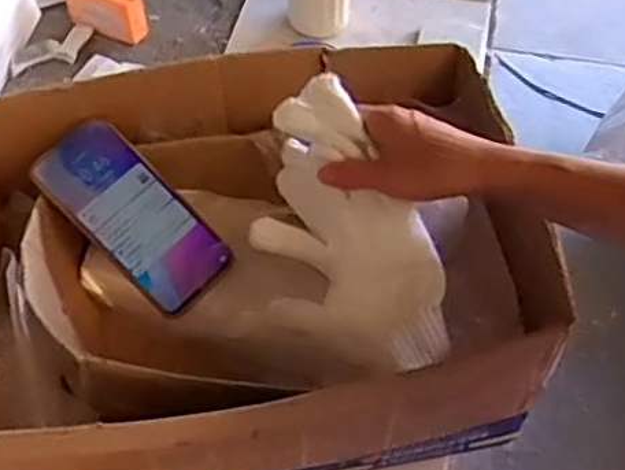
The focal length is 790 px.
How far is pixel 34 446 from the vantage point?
46.8 cm

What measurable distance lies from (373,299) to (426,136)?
131mm

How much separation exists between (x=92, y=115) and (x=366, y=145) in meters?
0.240

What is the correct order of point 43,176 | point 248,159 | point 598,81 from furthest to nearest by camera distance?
1. point 598,81
2. point 248,159
3. point 43,176

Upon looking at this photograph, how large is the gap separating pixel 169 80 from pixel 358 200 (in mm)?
195

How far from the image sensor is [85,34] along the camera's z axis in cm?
95.6

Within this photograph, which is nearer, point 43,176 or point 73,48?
point 43,176

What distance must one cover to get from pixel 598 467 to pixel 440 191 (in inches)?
44.73

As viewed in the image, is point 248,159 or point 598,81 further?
point 598,81

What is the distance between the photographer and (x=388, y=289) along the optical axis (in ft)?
1.850

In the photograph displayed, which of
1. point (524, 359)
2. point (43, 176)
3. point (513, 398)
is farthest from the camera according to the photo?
point (43, 176)

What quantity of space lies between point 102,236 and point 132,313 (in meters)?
0.066

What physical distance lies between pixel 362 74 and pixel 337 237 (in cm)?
16.0

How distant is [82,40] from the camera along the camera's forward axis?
0.919 metres

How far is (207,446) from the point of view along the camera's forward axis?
1.628ft

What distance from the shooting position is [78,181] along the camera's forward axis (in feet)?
2.060

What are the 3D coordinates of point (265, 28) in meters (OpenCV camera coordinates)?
(-0.058, -0.252, 0.962)

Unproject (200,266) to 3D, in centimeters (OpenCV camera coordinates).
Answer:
(-9.1, 2.6, 64.7)

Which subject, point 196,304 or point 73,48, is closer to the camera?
point 196,304

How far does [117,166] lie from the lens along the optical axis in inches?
25.04

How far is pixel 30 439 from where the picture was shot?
463 mm

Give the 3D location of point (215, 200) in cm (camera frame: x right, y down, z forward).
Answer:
(-8.5, -3.0, 69.6)

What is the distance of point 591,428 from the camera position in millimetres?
1470
